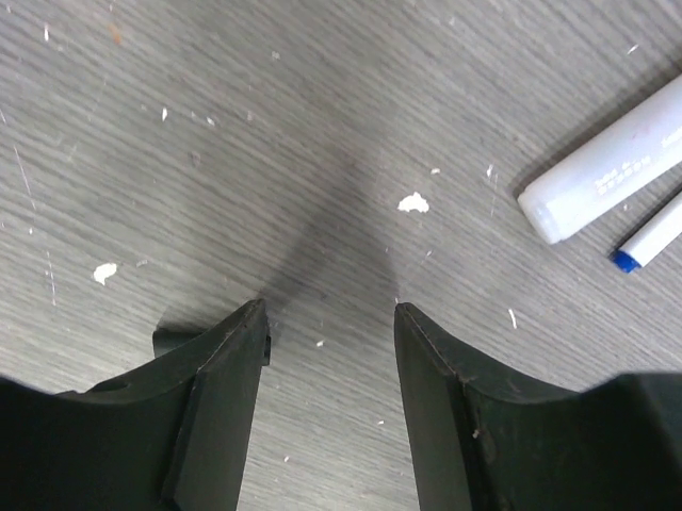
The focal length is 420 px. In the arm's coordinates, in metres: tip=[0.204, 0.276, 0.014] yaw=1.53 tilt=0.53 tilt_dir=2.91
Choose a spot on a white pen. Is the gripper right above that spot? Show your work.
White pen: at (662, 229)
Spot straight below the gripper: (328, 305)
Gap right in the image ≈ 0.119 m
Gap up in the image ≈ 0.027 m
Image right, in the arm's axes = (cos(yaw), sin(yaw)) = (cos(1.53), sin(1.53)) = (0.041, 0.999)
Image up, in the arm's axes = (-sin(yaw), cos(yaw)) = (-0.999, 0.041)
Move = gap right · image right + gap up · image up = 0.119 · (0.041, 0.999) + 0.027 · (-0.999, 0.041) = (-0.022, 0.120) m
Goal = tip + move = (0.204, 0.276) + (-0.022, 0.120) = (0.182, 0.396) m
Distance to move = √((-0.022)² + 0.120²) = 0.122 m
Lined up (within 0.02 m)? 0.122 ≥ 0.02, so no
